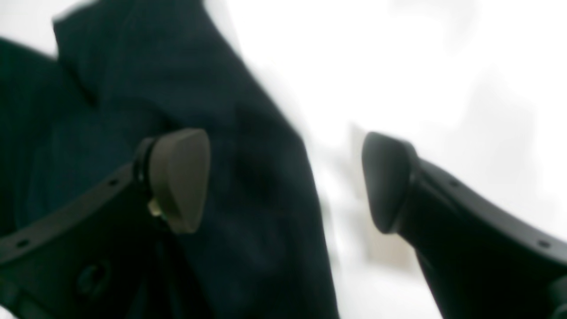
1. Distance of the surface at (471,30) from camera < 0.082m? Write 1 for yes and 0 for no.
0
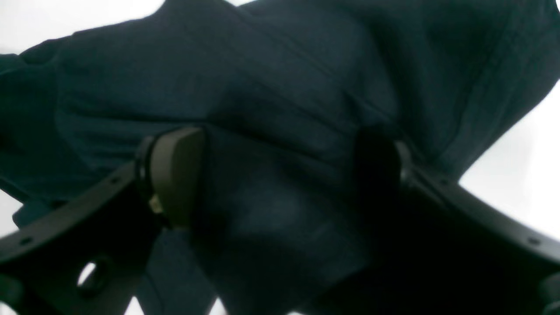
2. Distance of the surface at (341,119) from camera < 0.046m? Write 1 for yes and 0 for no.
0
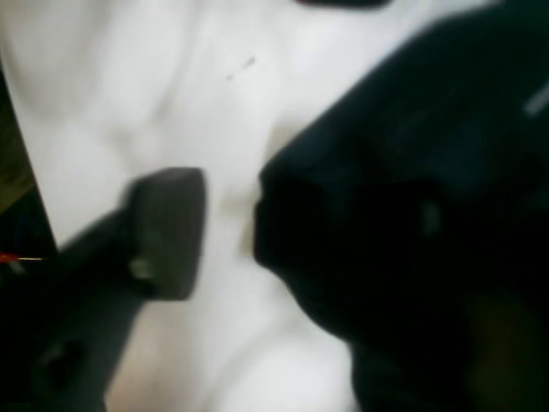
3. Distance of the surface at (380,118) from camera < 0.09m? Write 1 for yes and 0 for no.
0
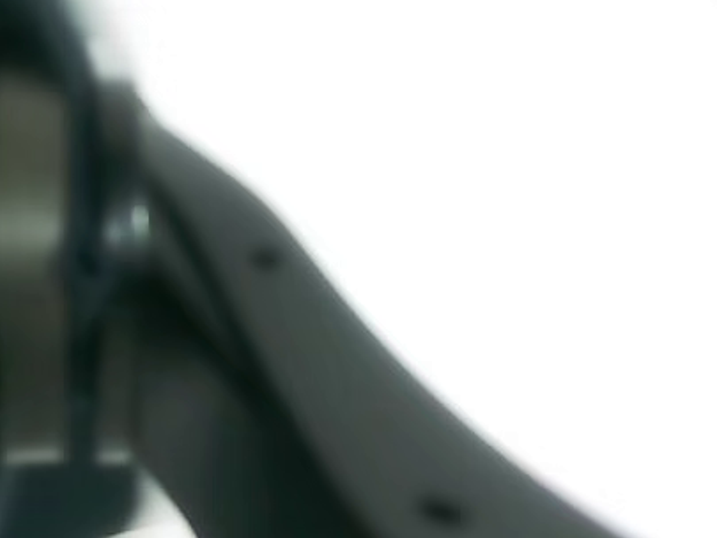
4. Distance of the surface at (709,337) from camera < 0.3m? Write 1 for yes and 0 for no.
0
